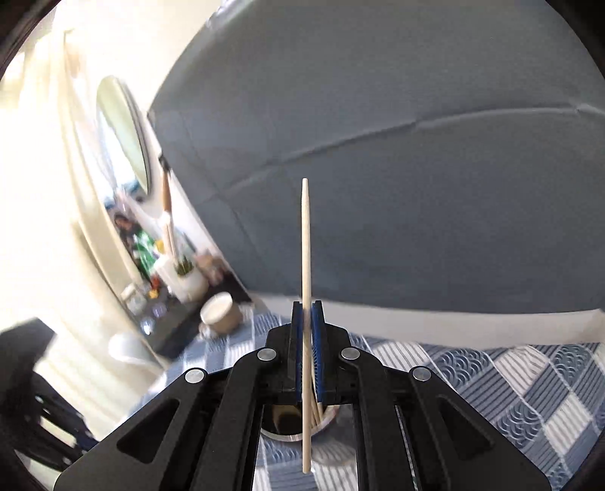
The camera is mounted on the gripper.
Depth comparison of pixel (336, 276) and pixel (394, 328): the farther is pixel (336, 276).
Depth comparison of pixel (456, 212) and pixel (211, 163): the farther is pixel (211, 163).
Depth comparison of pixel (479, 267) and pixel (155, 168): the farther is pixel (155, 168).
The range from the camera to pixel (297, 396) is 7 cm.
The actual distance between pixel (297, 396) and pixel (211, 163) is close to 46 cm.
